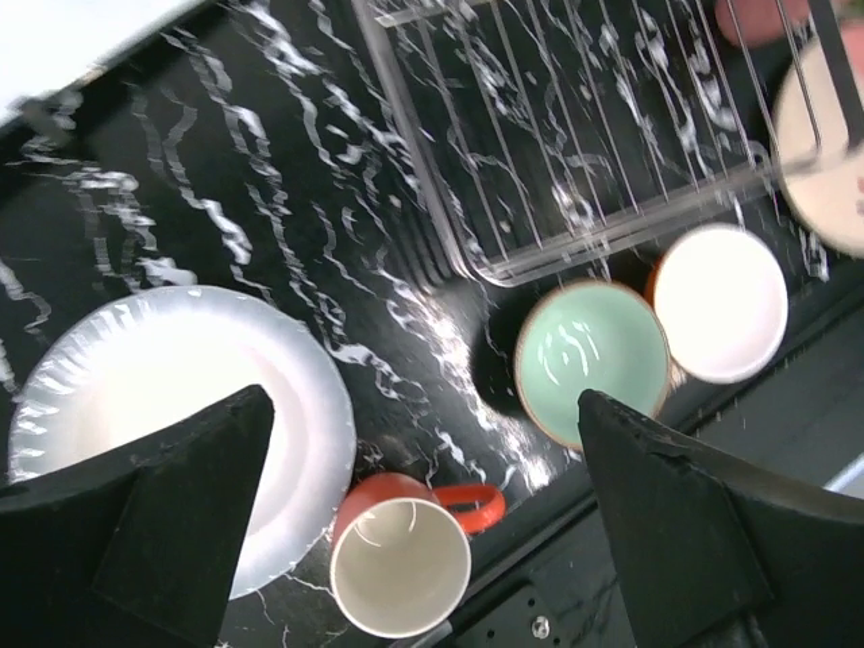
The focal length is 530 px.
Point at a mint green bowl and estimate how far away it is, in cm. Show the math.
Position in the image: (591, 336)
Endpoints: (519, 392), (661, 326)
Apparent size = √((661 − 519)² + (392 − 326)²) = 157 px
Actual size ≈ 11.7 cm
Depth = focal length × actual size / apparent size = 530 × 11.7 / 157 = 39.5 cm
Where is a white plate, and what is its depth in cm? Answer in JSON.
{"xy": [164, 351], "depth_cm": 35.4}
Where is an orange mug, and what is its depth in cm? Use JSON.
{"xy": [400, 563], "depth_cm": 35.4}
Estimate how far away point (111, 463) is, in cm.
8.7
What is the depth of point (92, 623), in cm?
7.1
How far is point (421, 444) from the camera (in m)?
0.412
